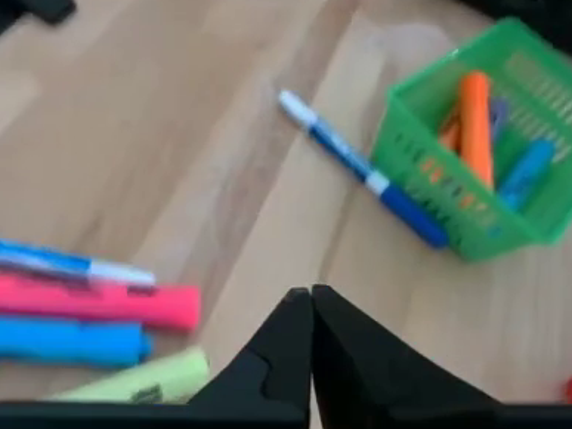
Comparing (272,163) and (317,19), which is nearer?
(272,163)

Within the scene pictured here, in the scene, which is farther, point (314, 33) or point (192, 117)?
point (314, 33)

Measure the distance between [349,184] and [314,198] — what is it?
0.088ft

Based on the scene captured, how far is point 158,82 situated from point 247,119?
57 mm

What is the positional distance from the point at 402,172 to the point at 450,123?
6.6 centimetres

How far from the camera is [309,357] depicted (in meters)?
0.070

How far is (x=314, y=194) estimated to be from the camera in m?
0.273

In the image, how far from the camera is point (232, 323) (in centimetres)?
22.1

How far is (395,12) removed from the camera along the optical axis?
0.390 m

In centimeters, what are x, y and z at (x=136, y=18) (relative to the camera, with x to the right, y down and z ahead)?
(-9.7, -12.7, 30.5)

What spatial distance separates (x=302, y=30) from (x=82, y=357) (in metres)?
0.265

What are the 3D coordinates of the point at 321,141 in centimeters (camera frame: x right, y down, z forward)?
(2.1, -4.4, 29.1)

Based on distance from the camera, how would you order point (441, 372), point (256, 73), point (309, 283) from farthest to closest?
point (256, 73) > point (309, 283) > point (441, 372)

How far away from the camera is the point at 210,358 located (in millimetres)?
210

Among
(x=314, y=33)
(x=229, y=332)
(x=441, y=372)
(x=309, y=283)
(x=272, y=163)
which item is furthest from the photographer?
(x=314, y=33)

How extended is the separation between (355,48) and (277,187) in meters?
0.145

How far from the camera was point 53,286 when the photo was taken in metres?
0.193

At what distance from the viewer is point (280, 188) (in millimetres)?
268

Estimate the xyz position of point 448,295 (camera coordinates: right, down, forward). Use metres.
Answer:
(0.088, 0.044, 0.264)

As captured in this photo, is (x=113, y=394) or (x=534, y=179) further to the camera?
(x=534, y=179)

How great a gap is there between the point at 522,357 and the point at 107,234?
22.4 cm

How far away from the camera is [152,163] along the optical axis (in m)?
0.253

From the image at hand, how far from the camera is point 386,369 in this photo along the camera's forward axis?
0.219ft
